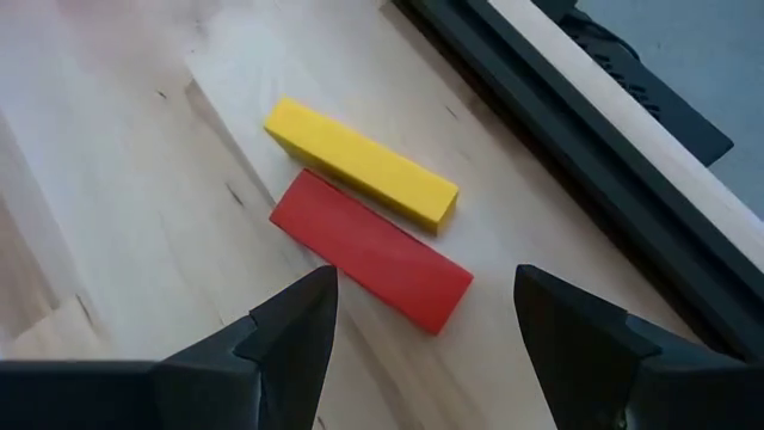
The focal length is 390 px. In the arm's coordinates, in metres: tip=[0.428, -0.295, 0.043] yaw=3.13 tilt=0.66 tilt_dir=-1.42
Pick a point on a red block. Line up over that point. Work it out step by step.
Red block: at (371, 265)
Where the gripper would land: (426, 292)
Error right in the image ~ -0.019 m
Error up in the image ~ 0.010 m
Image right, in the arm's axes = (cos(yaw), sin(yaw)) = (cos(3.13), sin(3.13)) = (-1.000, 0.012)
Image up, in the arm's axes = (-sin(yaw), cos(yaw)) = (-0.012, -1.000)
Move = error right * image right + error up * image up = -0.019 * (-1.000, 0.012) + 0.010 * (-0.012, -1.000) = (0.019, -0.010) m
New position = tip + move = (0.428, -0.295) + (0.019, -0.010) = (0.447, -0.305) m
Distance to move = sqrt(0.019**2 + (-0.010)**2) = 0.021 m
Lined up before the move (within 0.02 m)? 0.021 >= 0.02, so no
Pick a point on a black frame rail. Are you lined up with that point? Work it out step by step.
Black frame rail: at (561, 131)
Where the gripper would land: (426, 292)
Error right in the image ~ 0.049 m
Error up in the image ~ 0.056 m
Image right, in the arm's axes = (cos(yaw), sin(yaw)) = (cos(3.13), sin(3.13)) = (-1.000, 0.012)
Image up, in the arm's axes = (-sin(yaw), cos(yaw)) = (-0.012, -1.000)
Move = error right * image right + error up * image up = 0.049 * (-1.000, 0.012) + 0.056 * (-0.012, -1.000) = (-0.050, -0.055) m
New position = tip + move = (0.428, -0.295) + (-0.050, -0.055) = (0.378, -0.350) m
Distance to move = sqrt((-0.050)**2 + (-0.055)**2) = 0.074 m
Lined up (within 0.02 m)? 0.074 >= 0.02, so no
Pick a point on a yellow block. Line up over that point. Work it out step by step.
Yellow block: at (362, 164)
Where the gripper would land: (426, 292)
Error right in the image ~ -0.021 m
Error up in the image ~ 0.043 m
Image right, in the arm's axes = (cos(yaw), sin(yaw)) = (cos(3.13), sin(3.13)) = (-1.000, 0.012)
Image up, in the arm's axes = (-sin(yaw), cos(yaw)) = (-0.012, -1.000)
Move = error right * image right + error up * image up = -0.021 * (-1.000, 0.012) + 0.043 * (-0.012, -1.000) = (0.020, -0.043) m
New position = tip + move = (0.428, -0.295) + (0.020, -0.043) = (0.448, -0.338) m
Distance to move = sqrt(0.020**2 + (-0.043)**2) = 0.047 m
Lined up before the move (within 0.02 m)? 0.047 >= 0.02, so no
